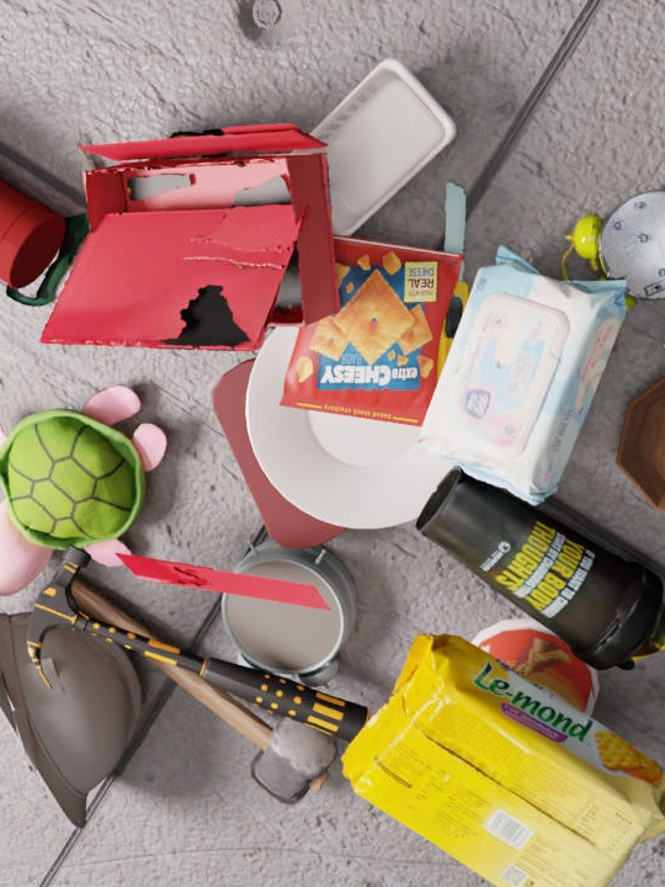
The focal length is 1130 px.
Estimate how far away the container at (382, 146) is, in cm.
90.7
